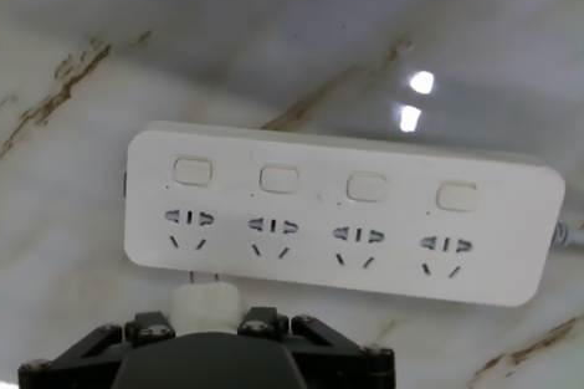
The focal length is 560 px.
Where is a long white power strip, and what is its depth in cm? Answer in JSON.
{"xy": [372, 215], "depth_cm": 27.4}
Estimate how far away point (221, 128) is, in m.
0.29
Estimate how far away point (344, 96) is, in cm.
28.7
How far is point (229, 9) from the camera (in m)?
0.28
